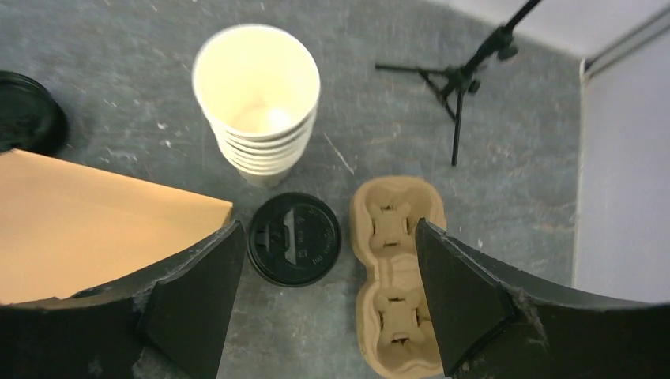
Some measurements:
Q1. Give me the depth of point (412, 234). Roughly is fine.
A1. 16 in.

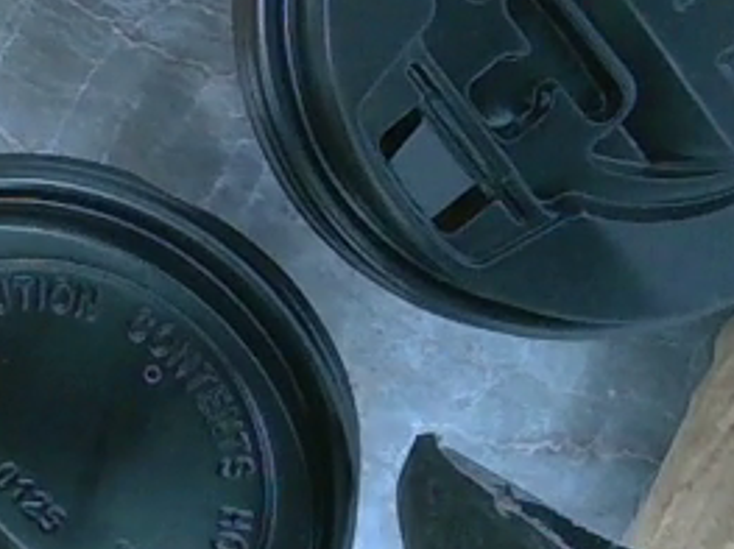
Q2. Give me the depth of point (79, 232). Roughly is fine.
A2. 5 in.

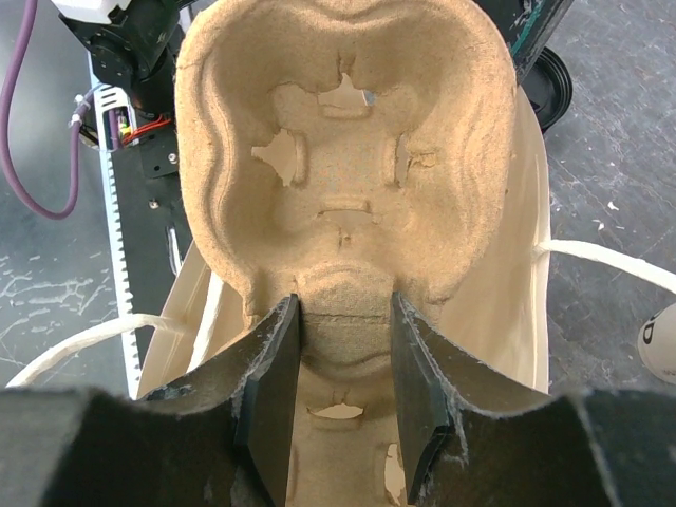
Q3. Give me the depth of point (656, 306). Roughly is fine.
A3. 16 in.

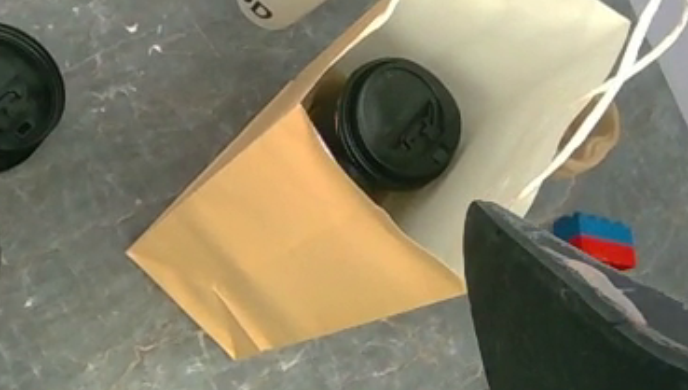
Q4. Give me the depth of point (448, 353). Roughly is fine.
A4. 27 in.

